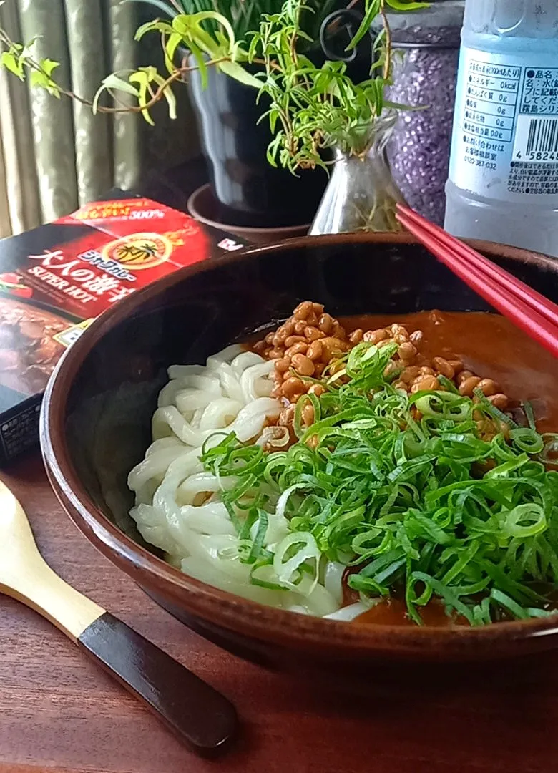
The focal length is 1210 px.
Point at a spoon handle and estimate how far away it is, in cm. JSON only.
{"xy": [161, 683], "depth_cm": 45.2}
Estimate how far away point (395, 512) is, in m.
0.466
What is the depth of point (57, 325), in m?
0.605
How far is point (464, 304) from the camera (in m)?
0.588
